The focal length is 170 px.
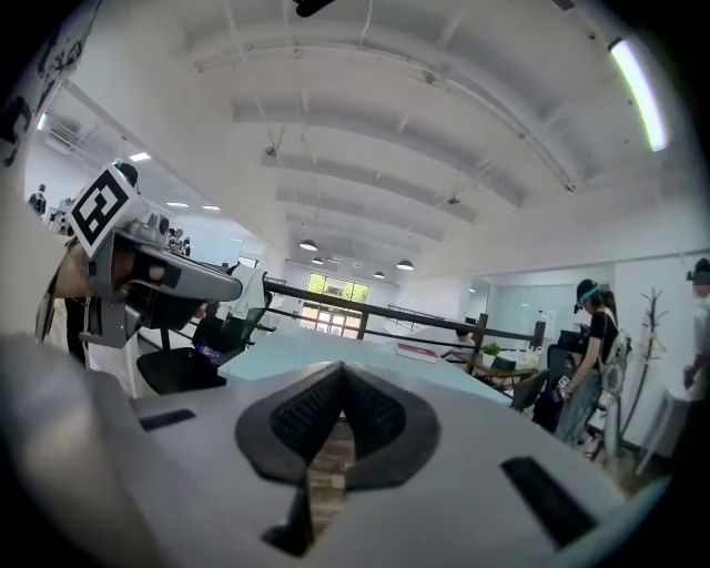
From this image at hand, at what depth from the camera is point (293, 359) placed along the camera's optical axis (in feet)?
2.105

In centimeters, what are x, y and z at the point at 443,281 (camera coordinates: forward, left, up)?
(511.0, -313.2, 4.4)

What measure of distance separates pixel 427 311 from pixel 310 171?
5.486 meters

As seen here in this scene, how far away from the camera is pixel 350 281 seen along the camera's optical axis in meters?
6.308

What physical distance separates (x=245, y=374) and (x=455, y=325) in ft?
5.926

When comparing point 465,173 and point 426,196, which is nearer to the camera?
point 465,173

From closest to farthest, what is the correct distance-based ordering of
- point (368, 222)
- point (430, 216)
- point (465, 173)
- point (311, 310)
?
point (465, 173) → point (430, 216) → point (368, 222) → point (311, 310)

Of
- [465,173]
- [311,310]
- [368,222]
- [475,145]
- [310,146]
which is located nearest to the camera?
[475,145]

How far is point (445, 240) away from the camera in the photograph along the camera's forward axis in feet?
17.124

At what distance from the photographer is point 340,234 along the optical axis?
6033 mm

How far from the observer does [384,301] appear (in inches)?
259.08

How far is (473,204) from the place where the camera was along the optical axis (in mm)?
3378

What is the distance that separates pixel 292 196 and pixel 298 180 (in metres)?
0.711

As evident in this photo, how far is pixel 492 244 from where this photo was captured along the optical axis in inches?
129.06

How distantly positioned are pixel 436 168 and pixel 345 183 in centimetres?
214.8

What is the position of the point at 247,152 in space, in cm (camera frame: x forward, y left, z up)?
(275.2, 218.0, 282.2)

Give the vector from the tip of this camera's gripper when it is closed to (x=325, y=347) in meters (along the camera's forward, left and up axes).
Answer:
(0.807, 0.124, -0.320)

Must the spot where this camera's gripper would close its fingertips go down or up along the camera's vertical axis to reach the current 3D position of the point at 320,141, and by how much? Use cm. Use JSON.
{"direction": "up", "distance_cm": 273.9}

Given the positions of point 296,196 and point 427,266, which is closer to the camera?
point 296,196

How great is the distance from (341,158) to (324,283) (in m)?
4.113

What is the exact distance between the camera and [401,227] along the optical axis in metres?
5.042

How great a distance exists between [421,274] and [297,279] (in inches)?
182.37

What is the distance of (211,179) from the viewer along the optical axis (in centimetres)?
231.3

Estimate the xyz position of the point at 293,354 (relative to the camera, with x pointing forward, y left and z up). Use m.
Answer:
(0.705, 0.250, -0.326)

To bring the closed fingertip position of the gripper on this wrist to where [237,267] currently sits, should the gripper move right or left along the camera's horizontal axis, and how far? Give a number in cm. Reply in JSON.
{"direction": "left", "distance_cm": 81.7}

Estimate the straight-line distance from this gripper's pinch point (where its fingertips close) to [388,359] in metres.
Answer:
0.941

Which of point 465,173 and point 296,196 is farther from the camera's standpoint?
point 296,196
